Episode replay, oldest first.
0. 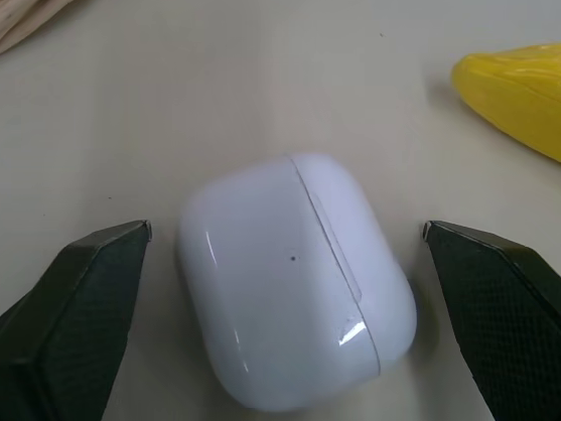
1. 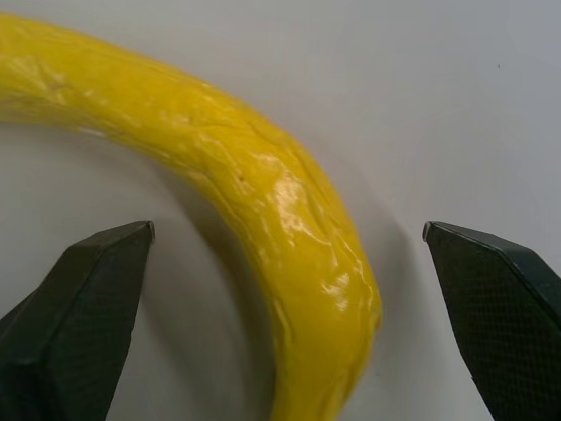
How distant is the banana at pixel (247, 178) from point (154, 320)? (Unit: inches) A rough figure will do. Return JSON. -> {"result_in": 2}
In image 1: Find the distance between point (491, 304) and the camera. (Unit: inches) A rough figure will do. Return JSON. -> {"result_in": 3}
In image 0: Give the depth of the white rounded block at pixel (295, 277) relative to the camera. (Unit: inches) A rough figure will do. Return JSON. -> {"result_in": 3}
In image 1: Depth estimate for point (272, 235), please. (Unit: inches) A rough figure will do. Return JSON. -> {"result_in": 3}
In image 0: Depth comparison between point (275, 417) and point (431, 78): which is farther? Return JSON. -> {"result": "point (431, 78)"}
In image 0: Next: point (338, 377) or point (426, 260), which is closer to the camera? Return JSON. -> {"result": "point (338, 377)"}
